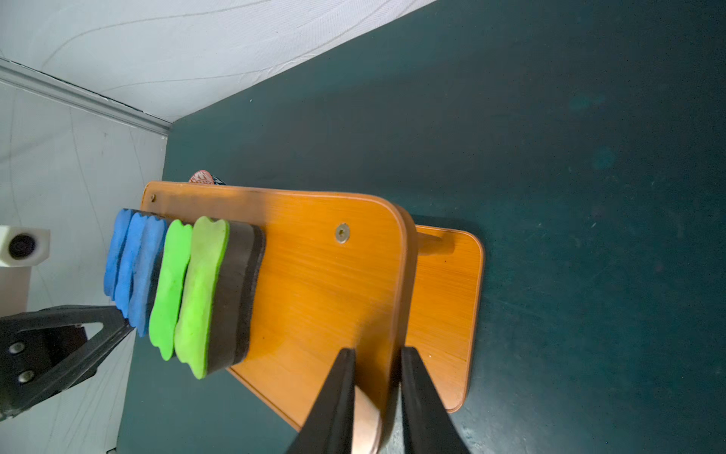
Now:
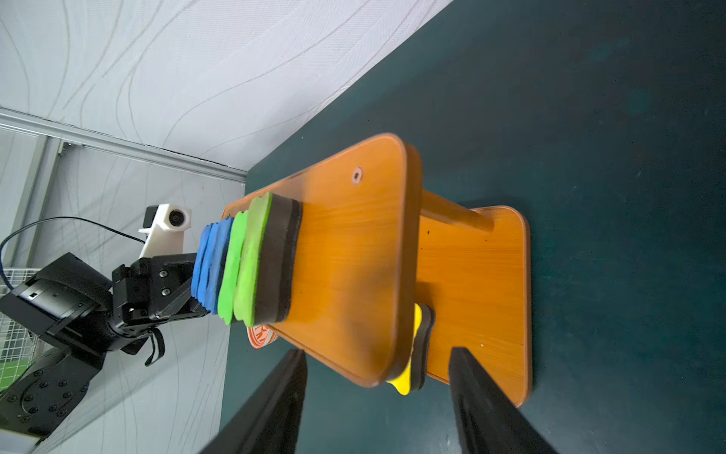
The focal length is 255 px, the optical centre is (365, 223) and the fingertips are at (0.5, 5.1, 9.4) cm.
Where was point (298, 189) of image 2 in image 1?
[258, 211]
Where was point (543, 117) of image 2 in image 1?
[518, 152]
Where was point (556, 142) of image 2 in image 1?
[526, 179]
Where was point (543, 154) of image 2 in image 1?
[513, 188]
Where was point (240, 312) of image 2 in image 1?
[185, 355]
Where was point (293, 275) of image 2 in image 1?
[252, 314]
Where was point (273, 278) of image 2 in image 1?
[230, 322]
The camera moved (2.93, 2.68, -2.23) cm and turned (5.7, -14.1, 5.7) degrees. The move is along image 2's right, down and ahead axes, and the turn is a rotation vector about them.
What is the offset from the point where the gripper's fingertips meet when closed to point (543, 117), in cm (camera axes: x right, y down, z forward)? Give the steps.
Match in image 1: (518, 152)
Lens distortion: small
Corrected for the turn = (518, 152) rotated by (-5.7, 14.1, -5.7) degrees = (605, 147)
Disparity in x = 605 - 543 = 62 px
Pixels from centre = 605 - 365 = 240 px
Depth = (focal length · move right - pixels from centre · move ahead) / disparity = (255 · 2.93 - 240 · (-2.23)) / 62 = (747.15 - (-535.2)) / 62 = 1282.35 / 62 = 20.7 cm
Right of the camera ≈ 14.5 cm
Down from the camera ≈ -8.0 cm
From the fingertips = (right, down, depth) - fingertips = (14.5, -8.0, 20.7) - (0.5, 5.1, 9.4) = (14.0, -13.1, 11.3) cm
Between the fingers? no
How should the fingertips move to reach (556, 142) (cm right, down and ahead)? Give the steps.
Match in image 1: (526, 179)
Lens distortion: small
Corrected for the turn = (526, 179) rotated by (-5.7, 14.1, -5.7) degrees = (623, 176)
Disparity in x = 623 - 556 = 67 px
Pixels from centre = 623 - 365 = 258 px
Depth = (focal length · move right - pixels from centre · move ahead) / disparity = (255 · 2.93 - 258 · (-2.23)) / 67 = (747.15 - (-575.34)) / 67 = 1322.49 / 67 = 19.7 cm
Right of the camera ≈ 14.7 cm
Down from the camera ≈ -5.8 cm
From the fingertips = (right, down, depth) - fingertips = (14.7, -5.8, 19.7) - (0.5, 5.1, 9.4) = (14.2, -10.9, 10.3) cm
Between the fingers? no
